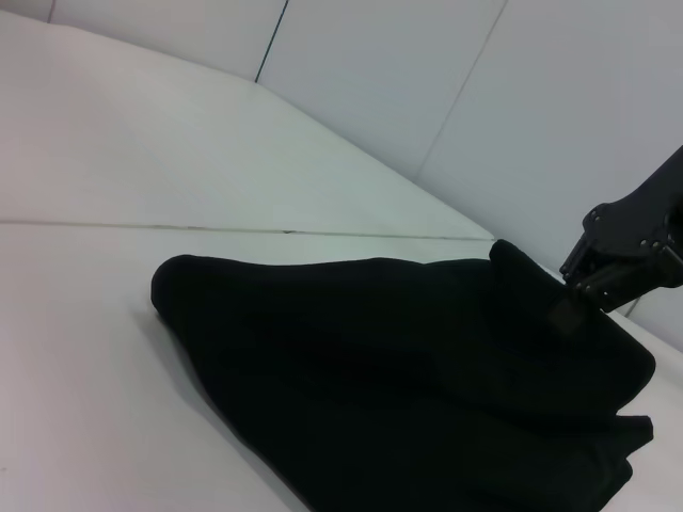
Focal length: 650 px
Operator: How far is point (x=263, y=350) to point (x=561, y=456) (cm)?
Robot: Point (x=263, y=350) and point (x=561, y=456) sit about 19.0 cm from each other.
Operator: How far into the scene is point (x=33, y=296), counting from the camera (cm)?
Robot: The depth of point (x=33, y=296) is 33.3 cm.
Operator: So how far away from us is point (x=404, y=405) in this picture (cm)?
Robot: The camera sees point (x=404, y=405) at a depth of 37.0 cm.
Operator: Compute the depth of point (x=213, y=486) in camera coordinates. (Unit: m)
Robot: Along the camera's viewing axis, point (x=213, y=486) is 0.271 m out.
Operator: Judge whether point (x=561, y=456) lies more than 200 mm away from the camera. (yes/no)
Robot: Yes.
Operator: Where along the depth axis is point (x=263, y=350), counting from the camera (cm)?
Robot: Measured from the camera, point (x=263, y=350) is 35.5 cm away.
